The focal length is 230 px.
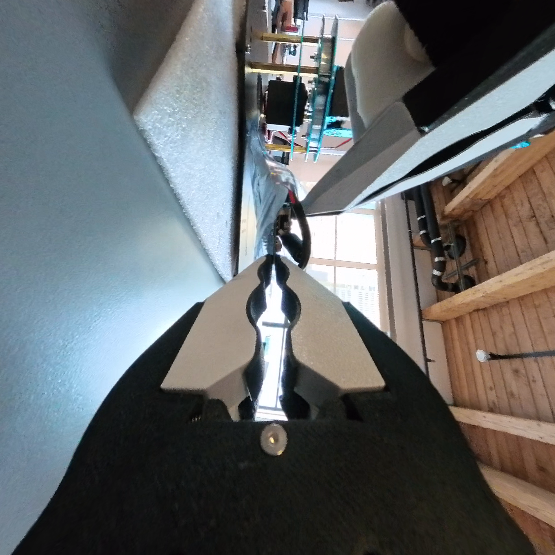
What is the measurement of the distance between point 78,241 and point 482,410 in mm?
3766

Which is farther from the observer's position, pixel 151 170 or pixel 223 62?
pixel 223 62

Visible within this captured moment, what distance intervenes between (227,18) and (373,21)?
119mm

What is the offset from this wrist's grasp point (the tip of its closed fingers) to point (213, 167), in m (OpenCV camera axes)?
(-0.041, -0.060, 0.002)

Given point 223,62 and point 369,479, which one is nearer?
point 369,479

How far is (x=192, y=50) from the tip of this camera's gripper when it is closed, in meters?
0.111

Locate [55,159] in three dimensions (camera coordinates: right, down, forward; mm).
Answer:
(-55, -29, 58)

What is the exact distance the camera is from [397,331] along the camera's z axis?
3401mm

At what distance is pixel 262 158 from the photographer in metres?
0.170

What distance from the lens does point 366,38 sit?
0.089m

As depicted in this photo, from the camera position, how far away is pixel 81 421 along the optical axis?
0.245ft

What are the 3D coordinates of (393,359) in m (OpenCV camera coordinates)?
(0.036, 0.025, 0.072)

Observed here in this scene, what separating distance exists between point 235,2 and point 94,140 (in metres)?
0.180

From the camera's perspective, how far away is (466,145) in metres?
0.095

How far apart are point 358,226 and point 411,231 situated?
91.8 cm

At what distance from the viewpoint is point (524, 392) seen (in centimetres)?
218.0

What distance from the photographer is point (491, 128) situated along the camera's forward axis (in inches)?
3.50

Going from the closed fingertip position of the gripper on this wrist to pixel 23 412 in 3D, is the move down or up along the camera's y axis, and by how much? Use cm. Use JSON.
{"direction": "down", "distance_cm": 4.6}

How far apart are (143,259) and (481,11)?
134 millimetres

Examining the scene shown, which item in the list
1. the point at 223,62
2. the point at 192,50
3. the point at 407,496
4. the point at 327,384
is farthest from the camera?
the point at 223,62

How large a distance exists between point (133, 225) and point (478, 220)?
154.89 inches

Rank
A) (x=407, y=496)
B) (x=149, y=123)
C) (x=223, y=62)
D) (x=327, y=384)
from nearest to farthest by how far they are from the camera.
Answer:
(x=407, y=496), (x=327, y=384), (x=149, y=123), (x=223, y=62)

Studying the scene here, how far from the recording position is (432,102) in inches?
2.75

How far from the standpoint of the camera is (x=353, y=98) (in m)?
0.099

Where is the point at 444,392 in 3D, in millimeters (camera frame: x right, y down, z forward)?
(2187, 1512, 3056)

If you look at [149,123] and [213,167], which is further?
[213,167]

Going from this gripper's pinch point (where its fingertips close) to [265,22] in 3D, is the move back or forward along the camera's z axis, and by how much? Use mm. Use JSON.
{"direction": "forward", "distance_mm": 87}
